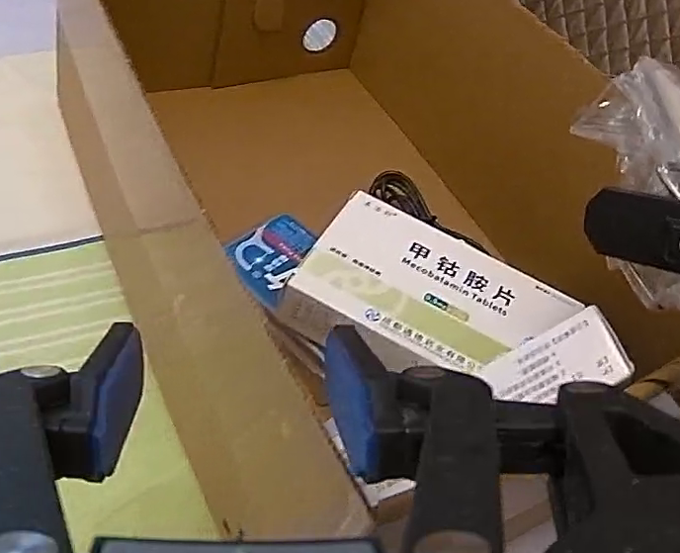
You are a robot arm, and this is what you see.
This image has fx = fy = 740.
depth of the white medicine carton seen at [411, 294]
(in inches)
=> 12 inches.
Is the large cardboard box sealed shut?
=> No, it is open.
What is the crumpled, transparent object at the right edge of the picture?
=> It is a clear plastic bag.
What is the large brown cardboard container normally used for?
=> Storing or transporting items.
